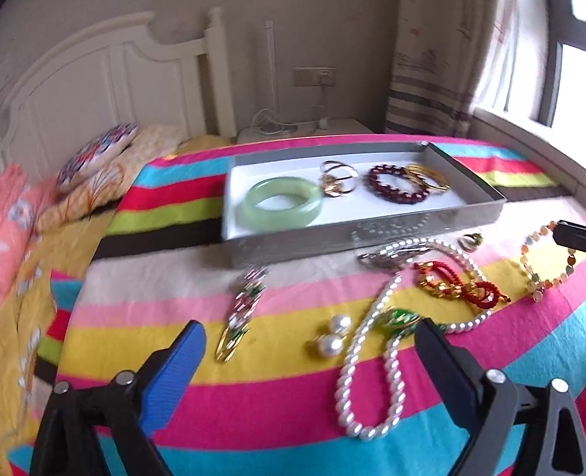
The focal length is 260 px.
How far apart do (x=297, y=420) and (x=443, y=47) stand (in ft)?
3.344

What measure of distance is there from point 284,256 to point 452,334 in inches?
5.57

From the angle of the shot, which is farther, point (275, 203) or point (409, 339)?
point (275, 203)

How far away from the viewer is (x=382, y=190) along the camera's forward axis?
27.7 centimetres

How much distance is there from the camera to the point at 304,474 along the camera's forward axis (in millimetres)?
94

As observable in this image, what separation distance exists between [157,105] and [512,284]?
1210 mm

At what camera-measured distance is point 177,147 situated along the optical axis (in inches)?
35.69

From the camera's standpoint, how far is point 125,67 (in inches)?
29.49

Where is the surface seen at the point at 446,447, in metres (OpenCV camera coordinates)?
(0.084, 0.116, 0.091)

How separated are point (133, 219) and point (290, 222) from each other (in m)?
0.205

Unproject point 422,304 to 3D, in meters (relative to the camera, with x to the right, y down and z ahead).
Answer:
(0.094, 0.048, 0.170)

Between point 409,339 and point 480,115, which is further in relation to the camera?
point 480,115

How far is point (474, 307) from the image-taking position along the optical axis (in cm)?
16.1

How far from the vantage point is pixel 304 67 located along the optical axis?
0.936 m

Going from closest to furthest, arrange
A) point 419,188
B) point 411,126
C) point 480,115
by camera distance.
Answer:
point 419,188, point 480,115, point 411,126

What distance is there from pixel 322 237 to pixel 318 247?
0.037ft

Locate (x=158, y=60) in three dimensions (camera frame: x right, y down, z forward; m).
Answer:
(-0.551, -0.715, 0.772)

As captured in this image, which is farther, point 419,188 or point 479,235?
point 419,188

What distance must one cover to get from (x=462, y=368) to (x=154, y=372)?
10.3 centimetres

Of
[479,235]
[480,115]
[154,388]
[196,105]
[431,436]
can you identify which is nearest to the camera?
[154,388]

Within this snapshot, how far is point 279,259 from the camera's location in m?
0.211

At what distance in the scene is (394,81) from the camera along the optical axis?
78.6cm

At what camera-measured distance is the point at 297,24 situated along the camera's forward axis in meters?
0.809
